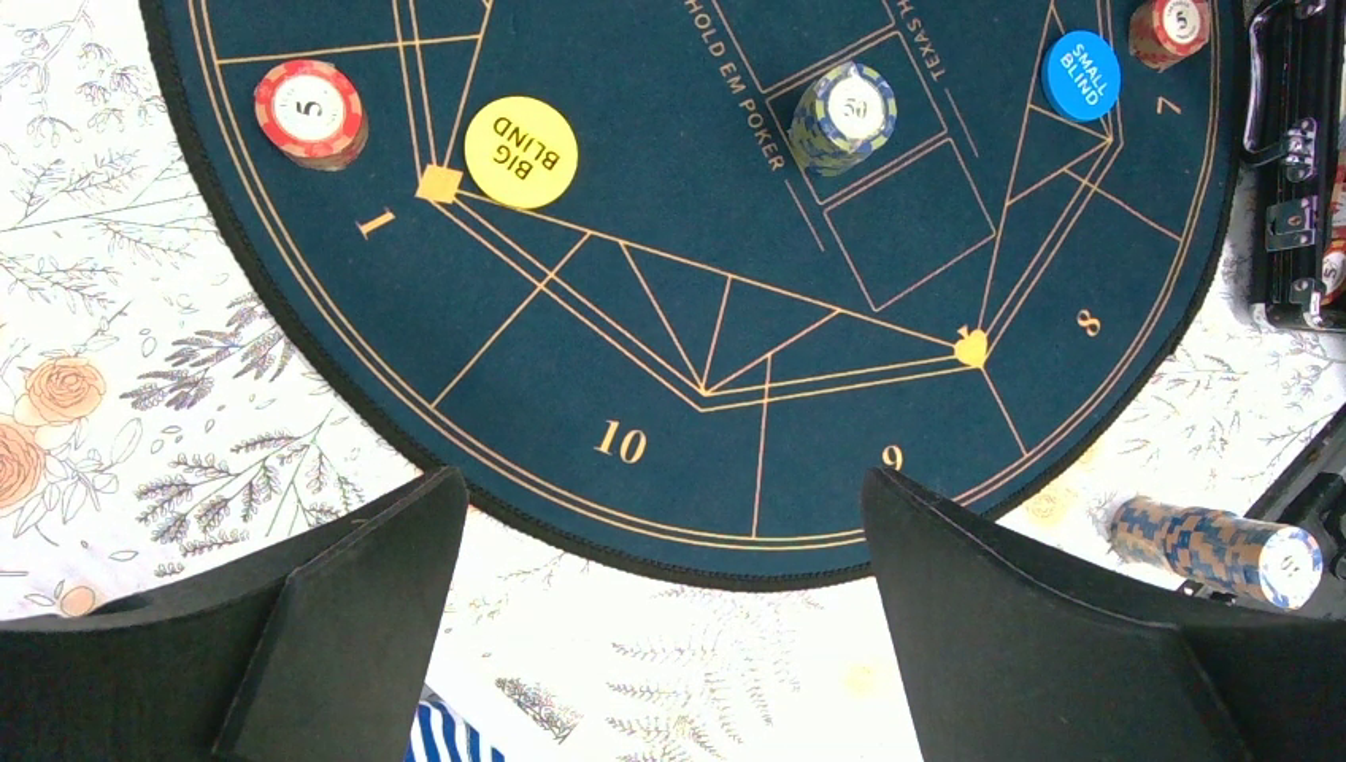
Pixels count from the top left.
| required jaw opening for the yellow disc near (521, 150) | 5.0 cm |
| the blue disc near (1081, 70)-the red-and-white chip near (310, 110) closer to camera | The red-and-white chip |
| depth at the yellow disc near (521, 150) | 31.2 cm |
